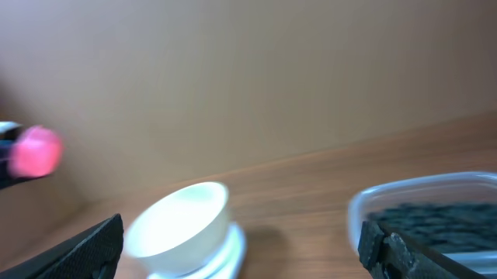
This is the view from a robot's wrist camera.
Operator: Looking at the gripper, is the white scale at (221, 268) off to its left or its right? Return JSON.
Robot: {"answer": "left"}
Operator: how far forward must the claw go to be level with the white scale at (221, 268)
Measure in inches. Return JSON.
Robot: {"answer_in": 6.8}
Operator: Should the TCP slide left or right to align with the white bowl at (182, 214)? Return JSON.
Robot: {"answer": "left"}
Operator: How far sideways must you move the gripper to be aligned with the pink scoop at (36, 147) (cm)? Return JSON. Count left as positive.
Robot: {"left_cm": 29.4}
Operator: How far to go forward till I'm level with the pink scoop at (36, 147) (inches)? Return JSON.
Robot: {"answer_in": 9.4}
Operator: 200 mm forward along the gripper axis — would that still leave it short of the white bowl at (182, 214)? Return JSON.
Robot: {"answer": true}
